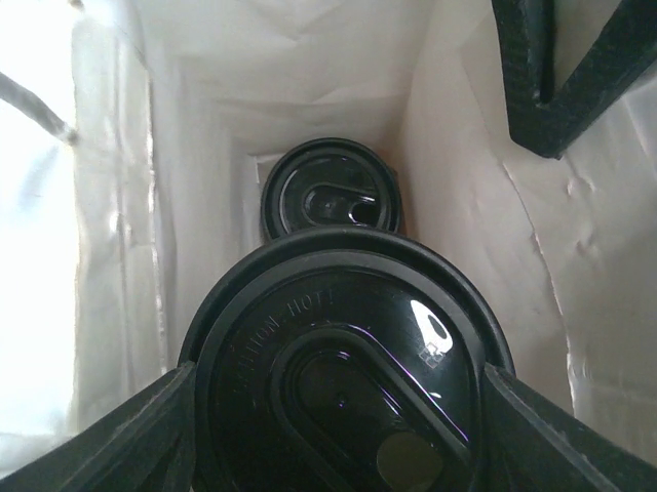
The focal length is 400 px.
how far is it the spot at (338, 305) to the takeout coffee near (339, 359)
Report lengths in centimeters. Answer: 1.3 cm
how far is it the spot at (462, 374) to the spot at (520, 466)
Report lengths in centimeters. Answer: 3.5 cm
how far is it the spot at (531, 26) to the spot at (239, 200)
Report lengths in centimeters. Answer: 26.8 cm
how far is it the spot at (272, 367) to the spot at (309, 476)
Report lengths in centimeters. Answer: 2.6 cm
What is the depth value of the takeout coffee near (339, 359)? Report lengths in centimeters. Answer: 9.7 cm
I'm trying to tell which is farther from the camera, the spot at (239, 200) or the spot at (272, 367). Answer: The spot at (239, 200)
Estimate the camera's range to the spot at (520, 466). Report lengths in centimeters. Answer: 5.9 cm
